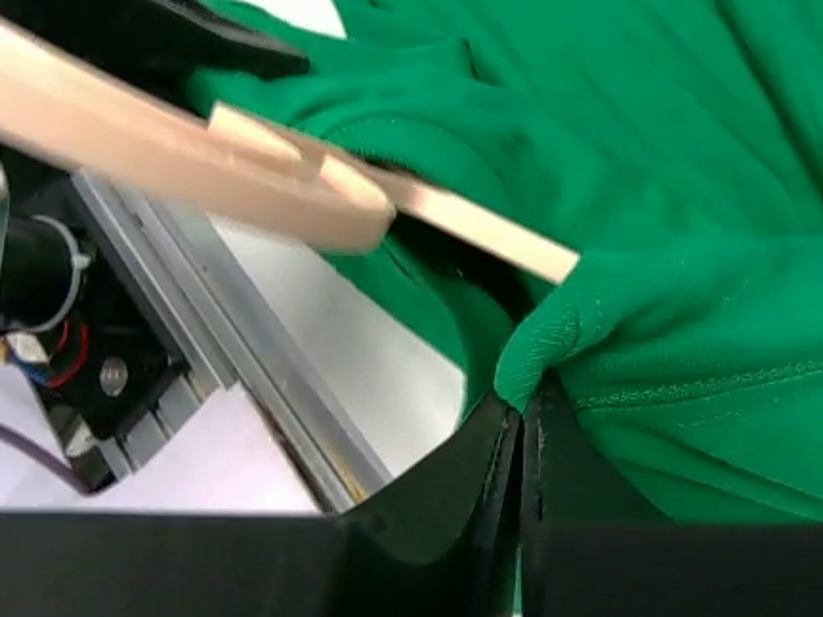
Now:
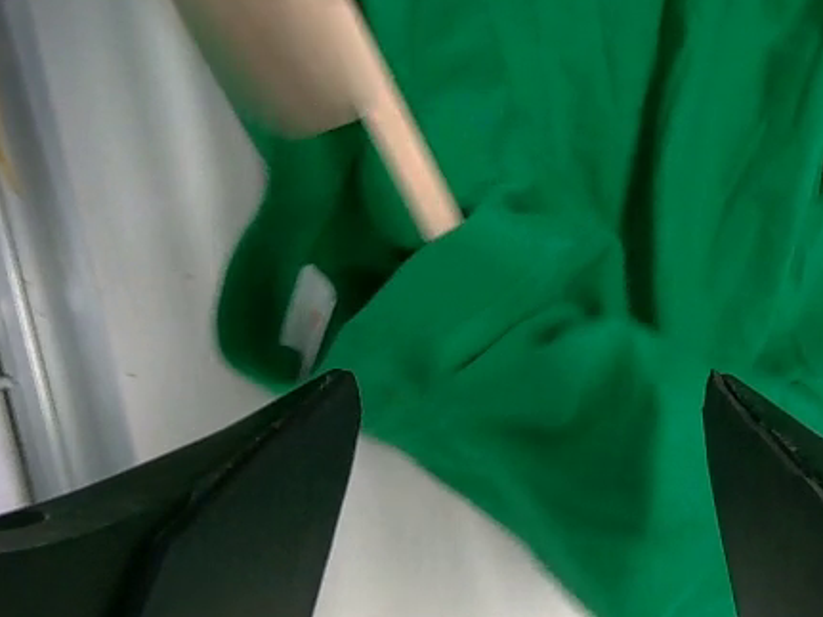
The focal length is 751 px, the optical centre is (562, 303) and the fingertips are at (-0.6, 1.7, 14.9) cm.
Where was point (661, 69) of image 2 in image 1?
[783, 96]
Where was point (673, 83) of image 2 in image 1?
[801, 97]
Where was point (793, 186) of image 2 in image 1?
out of view
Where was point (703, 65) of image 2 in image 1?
[818, 61]
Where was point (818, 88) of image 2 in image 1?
out of view
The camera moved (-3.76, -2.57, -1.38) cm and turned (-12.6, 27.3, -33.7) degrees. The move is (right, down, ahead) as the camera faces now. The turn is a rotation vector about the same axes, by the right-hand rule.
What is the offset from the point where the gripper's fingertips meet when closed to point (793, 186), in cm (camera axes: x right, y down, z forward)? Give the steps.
Match in image 1: out of view, so can't triangulate
Estimated depth ≈ 31.5 cm
Right of the camera = (x - centre x) * depth / focal length = (793 - 562) * 31.5 / 751 = 9.7 cm
Down from the camera = (y - centre y) * depth / focal length = (186 - 303) * 31.5 / 751 = -4.9 cm
Offset = (right, down, depth) - fingertips = (9.7, -4.9, 31.5) - (-0.6, 1.7, 14.9) = (10.3, -6.6, 16.6) cm
Between the fingers? no
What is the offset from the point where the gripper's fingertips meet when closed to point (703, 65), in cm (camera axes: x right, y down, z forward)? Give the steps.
Match in image 1: (818, 61)
Lens distortion: small
Corrected for the turn = (818, 61) rotated by (12.6, -27.3, 33.7) degrees = (612, -15)
Disparity in x = 612 - 703 = -91 px
Pixels from centre = 612 - 562 = 50 px
Depth = (focal length * move right - pixels from centre * move ahead) / disparity = (751 * (-3.76) - 50 * (-1.38)) / (-91) = (-2823.76 - (-69)) / (-91) = -2754.76 / (-91) = 30.3 cm
Right of the camera = (x - centre x) * depth / focal length = (703 - 562) * 30.3 / 751 = 5.7 cm
Down from the camera = (y - centre y) * depth / focal length = (65 - 303) * 30.3 / 751 = -9.6 cm
Offset = (right, down, depth) - fingertips = (5.7, -9.6, 30.3) - (-0.6, 1.7, 14.9) = (6.3, -11.3, 15.4) cm
Between the fingers? no
